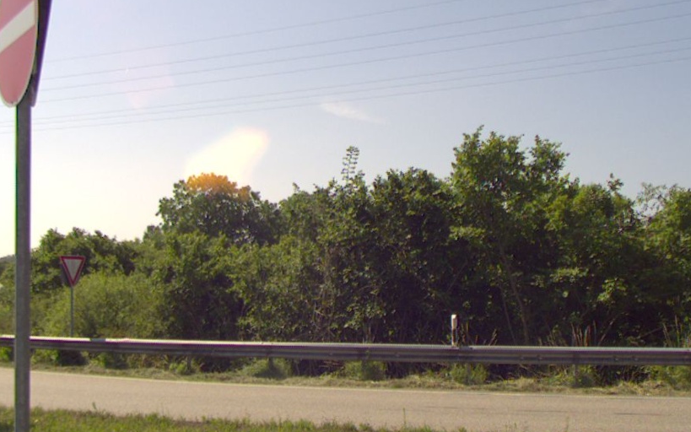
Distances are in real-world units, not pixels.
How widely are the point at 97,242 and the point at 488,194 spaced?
38.2m

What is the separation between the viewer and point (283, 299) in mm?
24644

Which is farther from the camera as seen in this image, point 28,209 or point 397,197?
point 397,197

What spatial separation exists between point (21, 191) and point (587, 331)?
21.1m

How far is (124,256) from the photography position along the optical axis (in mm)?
53690

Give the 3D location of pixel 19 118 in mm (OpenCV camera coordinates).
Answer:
(-1629, -472, 4139)

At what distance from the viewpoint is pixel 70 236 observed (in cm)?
5319

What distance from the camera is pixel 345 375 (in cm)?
1639

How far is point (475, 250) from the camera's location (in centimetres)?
2285

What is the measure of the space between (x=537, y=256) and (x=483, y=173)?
4.32 meters

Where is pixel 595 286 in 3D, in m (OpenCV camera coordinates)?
(6.52, 1.81, 22.52)

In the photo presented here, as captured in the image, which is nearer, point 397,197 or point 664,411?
point 664,411

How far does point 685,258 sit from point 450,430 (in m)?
16.7

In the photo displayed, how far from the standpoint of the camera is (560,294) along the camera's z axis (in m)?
23.1

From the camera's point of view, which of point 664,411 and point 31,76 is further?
point 664,411

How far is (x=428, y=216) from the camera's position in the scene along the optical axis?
915 inches

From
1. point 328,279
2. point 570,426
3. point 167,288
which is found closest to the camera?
point 570,426

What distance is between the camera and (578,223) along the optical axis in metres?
23.3

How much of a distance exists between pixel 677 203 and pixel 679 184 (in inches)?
165

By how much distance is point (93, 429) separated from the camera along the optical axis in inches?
341

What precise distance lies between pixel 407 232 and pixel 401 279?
1.34 meters

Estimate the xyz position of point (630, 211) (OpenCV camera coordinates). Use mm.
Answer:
(7380, -77, 22566)

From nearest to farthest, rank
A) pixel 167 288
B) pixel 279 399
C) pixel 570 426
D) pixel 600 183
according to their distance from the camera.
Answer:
pixel 570 426, pixel 279 399, pixel 600 183, pixel 167 288
